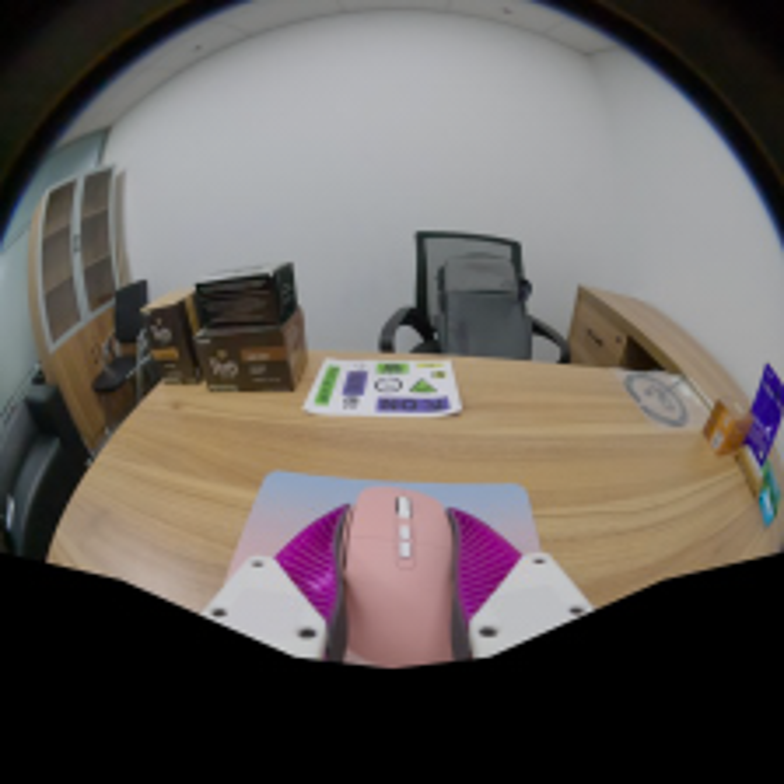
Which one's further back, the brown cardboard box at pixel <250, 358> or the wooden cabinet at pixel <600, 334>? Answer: the wooden cabinet
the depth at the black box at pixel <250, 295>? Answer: ~14.0 inches
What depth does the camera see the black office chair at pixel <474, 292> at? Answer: ~38.3 inches
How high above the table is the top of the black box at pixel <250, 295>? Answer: ~6.7 inches
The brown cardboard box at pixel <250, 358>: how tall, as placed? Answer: ~3.7 inches
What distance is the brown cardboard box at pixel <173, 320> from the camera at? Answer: ~14.8 inches
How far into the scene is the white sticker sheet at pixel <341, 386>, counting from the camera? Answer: ~17.0 inches
